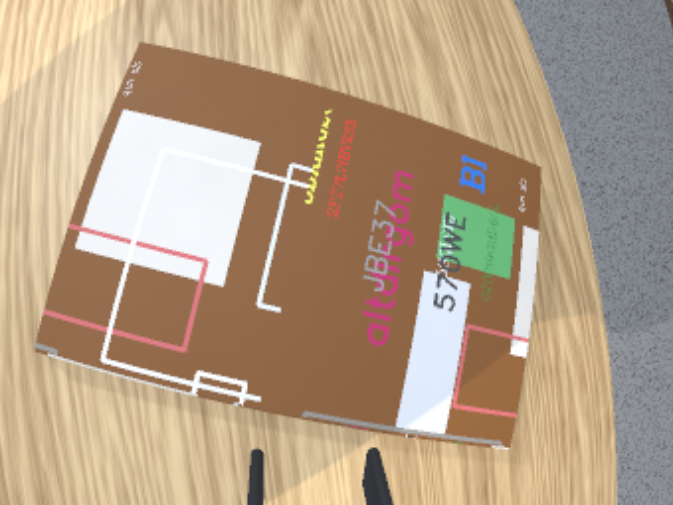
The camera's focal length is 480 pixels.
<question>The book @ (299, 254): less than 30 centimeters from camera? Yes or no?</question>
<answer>Yes</answer>
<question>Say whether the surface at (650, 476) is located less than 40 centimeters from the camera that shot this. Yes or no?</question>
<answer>Yes</answer>
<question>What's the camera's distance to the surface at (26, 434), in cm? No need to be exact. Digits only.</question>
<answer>15</answer>
